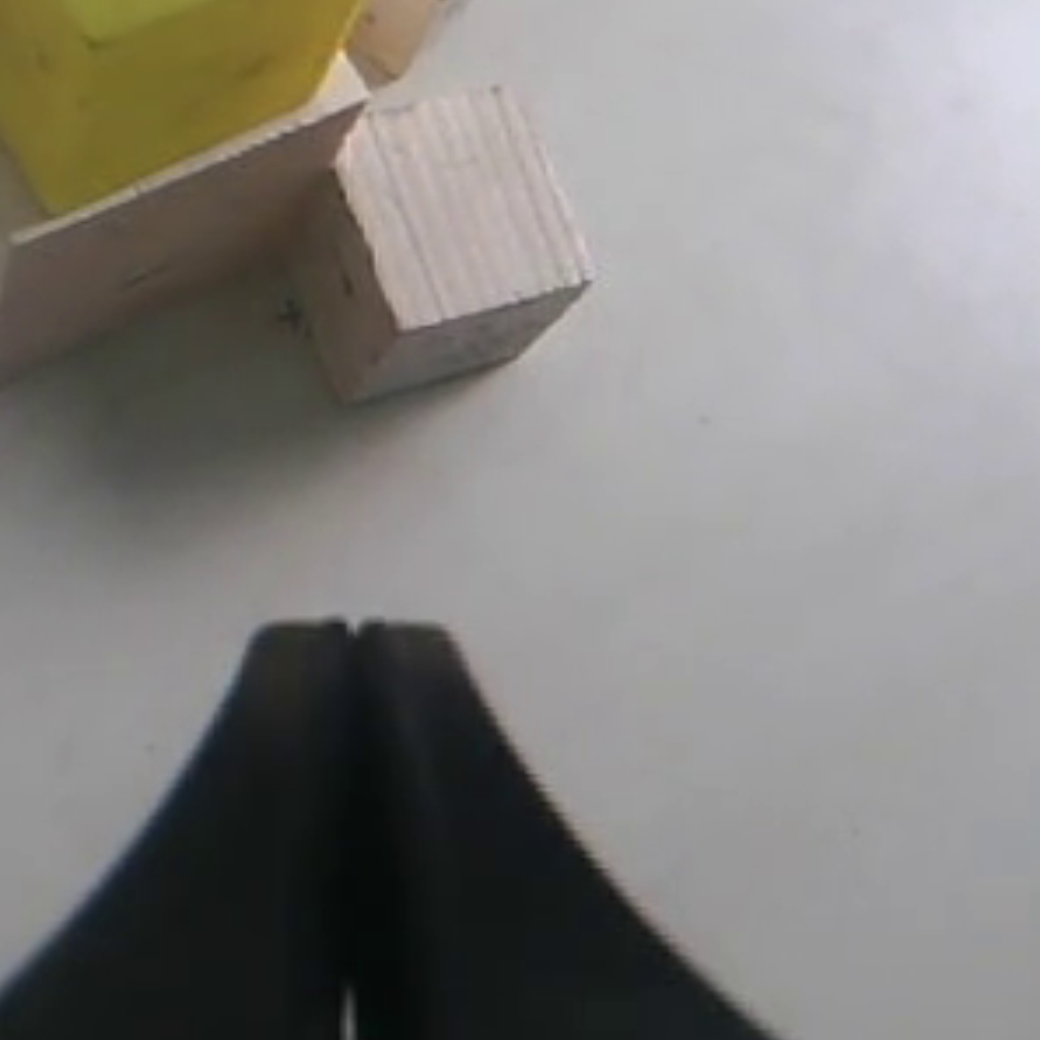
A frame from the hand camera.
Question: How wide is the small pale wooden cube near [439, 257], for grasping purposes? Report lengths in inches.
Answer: 2.5in

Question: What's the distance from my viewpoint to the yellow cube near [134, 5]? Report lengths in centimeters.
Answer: 26.4cm

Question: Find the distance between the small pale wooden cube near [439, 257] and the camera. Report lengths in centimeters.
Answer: 36.3cm

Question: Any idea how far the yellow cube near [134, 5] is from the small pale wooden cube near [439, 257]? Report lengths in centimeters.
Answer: 11.8cm

